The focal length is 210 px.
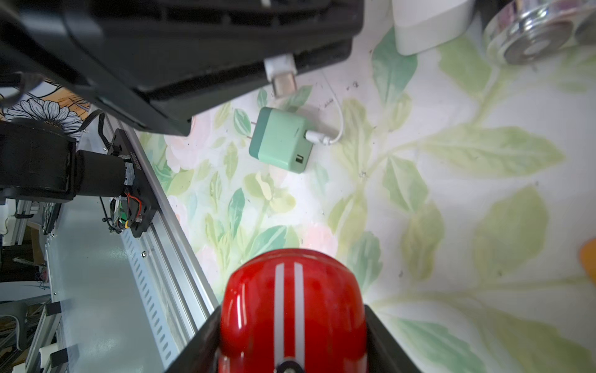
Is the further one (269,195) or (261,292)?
(269,195)

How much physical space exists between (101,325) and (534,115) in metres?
0.621

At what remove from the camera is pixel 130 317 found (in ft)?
1.079

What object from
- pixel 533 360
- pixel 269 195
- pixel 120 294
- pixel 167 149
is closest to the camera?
pixel 533 360

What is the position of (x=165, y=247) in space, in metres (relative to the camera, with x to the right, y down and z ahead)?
(-0.177, 0.068, 0.289)

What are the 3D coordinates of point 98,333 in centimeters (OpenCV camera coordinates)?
(-36.9, 24.3, 39.5)

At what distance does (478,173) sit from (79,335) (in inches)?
28.41

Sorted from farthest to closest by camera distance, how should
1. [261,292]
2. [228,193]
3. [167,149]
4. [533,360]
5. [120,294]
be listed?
1. [120,294]
2. [167,149]
3. [228,193]
4. [533,360]
5. [261,292]

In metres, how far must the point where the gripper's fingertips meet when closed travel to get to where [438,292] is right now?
0.093

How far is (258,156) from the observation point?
0.179 metres

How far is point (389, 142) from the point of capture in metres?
0.145

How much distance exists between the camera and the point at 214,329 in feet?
0.235

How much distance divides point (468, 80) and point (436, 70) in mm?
19

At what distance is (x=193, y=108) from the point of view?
0.091 meters

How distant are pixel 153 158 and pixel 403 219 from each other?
1.143ft

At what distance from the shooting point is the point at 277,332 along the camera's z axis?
0.066 m

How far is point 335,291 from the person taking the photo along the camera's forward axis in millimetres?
72

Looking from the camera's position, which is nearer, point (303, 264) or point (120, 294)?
point (303, 264)

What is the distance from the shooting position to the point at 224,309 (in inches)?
2.94

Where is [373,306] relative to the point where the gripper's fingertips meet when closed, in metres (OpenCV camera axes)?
(0.056, 0.021, 0.050)

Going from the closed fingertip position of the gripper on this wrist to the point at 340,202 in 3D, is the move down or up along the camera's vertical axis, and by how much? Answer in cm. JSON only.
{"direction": "up", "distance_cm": 4.6}

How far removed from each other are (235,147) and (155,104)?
5.76 inches

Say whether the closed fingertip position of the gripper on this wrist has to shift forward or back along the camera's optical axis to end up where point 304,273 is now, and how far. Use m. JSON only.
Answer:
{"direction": "back", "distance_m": 0.022}

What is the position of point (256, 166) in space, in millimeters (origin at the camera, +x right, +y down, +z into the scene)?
(-36, -26, 208)

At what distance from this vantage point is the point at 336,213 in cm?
16.3

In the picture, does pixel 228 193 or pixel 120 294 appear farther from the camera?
pixel 120 294
